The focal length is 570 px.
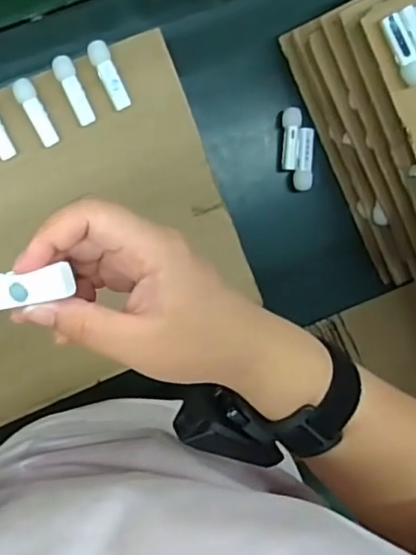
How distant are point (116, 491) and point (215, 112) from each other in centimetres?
43.2

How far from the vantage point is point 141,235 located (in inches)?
9.83

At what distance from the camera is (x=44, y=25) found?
0.563 m

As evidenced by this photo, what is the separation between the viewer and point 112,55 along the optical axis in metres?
0.526

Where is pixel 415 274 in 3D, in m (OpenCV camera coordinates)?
(0.213, -0.003, 0.642)

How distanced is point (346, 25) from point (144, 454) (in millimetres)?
431

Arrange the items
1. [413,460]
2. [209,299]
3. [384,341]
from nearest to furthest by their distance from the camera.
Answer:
[209,299], [413,460], [384,341]

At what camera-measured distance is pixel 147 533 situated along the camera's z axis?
0.839 ft

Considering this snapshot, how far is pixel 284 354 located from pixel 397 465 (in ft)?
0.336

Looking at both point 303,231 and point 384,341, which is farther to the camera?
point 384,341

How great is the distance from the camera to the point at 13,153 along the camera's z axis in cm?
51.1

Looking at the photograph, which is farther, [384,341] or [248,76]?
[384,341]

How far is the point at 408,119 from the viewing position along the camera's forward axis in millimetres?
561

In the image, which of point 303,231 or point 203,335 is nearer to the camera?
point 203,335

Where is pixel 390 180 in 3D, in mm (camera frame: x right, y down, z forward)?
(178, -97, 608)

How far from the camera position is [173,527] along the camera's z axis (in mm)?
256

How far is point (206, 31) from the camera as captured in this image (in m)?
0.589

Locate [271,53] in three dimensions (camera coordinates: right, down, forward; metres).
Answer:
(0.063, -0.239, 0.627)

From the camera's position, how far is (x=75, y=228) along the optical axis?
0.243 m

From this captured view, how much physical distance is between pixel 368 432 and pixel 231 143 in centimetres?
36.8

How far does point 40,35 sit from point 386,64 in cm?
33.4

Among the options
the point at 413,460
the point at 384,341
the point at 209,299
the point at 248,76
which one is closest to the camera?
the point at 209,299

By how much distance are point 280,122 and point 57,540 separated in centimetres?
49.4
